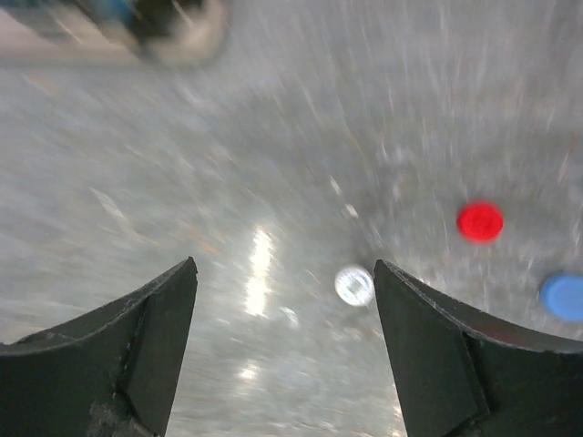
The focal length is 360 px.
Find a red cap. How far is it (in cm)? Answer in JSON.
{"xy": [480, 220], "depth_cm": 27.4}
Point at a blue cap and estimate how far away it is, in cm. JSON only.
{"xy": [561, 290], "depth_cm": 26.1}
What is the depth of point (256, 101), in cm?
32.9
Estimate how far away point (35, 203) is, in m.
0.382
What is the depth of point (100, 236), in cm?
36.2
